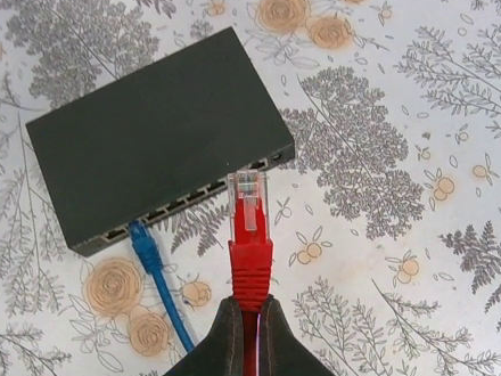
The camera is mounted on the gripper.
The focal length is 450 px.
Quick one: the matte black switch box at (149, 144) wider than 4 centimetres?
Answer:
yes
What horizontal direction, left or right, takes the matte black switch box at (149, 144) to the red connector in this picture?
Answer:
right
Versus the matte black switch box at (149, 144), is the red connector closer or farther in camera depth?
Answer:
closer
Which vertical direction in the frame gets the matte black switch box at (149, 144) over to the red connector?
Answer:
down
